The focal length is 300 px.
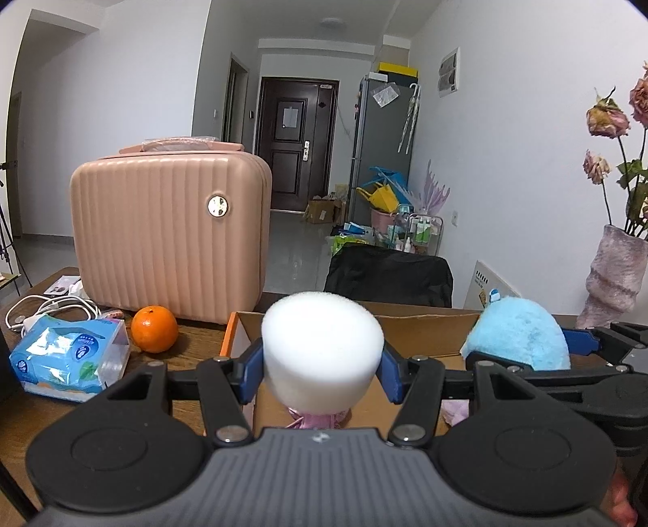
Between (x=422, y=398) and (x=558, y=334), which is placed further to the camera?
(x=558, y=334)

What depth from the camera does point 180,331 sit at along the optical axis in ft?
1.281

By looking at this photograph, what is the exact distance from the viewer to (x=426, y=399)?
0.077m

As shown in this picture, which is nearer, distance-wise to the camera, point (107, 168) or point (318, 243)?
point (107, 168)

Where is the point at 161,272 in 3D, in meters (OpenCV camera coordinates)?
(-0.216, 0.002, 0.368)

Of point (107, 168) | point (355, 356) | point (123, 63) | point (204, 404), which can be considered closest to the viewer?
point (204, 404)

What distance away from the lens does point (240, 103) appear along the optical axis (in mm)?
3372

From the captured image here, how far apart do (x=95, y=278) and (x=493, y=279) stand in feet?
4.646

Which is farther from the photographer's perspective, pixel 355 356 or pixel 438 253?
pixel 438 253

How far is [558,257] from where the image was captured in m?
0.817

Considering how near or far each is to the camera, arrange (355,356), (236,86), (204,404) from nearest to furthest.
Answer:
(204,404), (355,356), (236,86)

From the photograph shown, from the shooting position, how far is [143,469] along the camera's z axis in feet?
0.136

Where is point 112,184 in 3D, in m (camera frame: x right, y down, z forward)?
(-0.276, -0.115, 0.318)

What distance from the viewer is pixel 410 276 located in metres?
1.163

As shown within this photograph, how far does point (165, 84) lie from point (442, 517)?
2951 millimetres

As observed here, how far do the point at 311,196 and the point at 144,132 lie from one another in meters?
2.859

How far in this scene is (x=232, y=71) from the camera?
2939mm

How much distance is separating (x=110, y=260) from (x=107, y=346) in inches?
6.24

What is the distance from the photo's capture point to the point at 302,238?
357.1 cm

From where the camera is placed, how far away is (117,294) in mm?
378

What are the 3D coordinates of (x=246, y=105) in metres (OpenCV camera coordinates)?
(-1.018, -2.225, 3.542)

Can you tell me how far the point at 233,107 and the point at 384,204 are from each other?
7.859 ft

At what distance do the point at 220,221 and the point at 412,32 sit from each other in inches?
138.94
